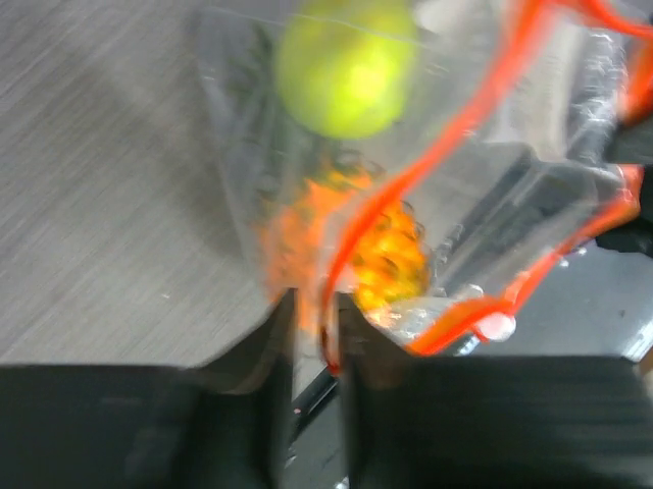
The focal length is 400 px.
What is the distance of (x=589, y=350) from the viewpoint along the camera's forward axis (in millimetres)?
676

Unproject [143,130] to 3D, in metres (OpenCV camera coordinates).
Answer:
(-0.121, -0.076, 0.261)

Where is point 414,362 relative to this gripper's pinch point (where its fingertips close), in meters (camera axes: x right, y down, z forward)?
(0.011, -0.008, -0.115)

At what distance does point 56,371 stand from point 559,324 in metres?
0.686

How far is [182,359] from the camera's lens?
32.7 centimetres

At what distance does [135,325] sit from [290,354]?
0.257 metres

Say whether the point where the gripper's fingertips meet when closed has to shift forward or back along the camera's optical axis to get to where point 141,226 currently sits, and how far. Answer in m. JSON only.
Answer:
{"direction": "forward", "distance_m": 0.130}

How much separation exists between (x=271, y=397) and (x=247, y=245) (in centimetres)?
28.5

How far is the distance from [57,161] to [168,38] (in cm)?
10.4

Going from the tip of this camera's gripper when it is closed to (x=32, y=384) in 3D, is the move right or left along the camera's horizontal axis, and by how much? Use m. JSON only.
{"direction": "left", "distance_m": 0.021}

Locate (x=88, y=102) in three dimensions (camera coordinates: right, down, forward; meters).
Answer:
(-0.146, -0.088, 0.242)

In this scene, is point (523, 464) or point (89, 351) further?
point (89, 351)

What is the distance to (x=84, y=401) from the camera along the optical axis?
0.032 metres

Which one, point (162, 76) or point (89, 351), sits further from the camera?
point (89, 351)

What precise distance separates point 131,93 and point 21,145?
0.228ft

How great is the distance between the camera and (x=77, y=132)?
244 mm

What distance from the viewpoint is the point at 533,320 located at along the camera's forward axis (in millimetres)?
560

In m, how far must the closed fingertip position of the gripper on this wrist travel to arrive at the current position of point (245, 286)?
0.195

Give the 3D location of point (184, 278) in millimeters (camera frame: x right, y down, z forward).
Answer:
(-110, 24, 306)

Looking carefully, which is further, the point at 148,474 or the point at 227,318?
the point at 227,318

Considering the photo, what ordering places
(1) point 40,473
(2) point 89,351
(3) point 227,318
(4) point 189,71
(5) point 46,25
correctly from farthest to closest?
(3) point 227,318
(2) point 89,351
(4) point 189,71
(5) point 46,25
(1) point 40,473

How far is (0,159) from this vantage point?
0.759 feet

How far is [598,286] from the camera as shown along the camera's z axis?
2.027 feet

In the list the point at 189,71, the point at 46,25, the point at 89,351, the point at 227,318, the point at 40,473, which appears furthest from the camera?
the point at 227,318

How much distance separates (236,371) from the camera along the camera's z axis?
0.074 m

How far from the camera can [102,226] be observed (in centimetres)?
26.8
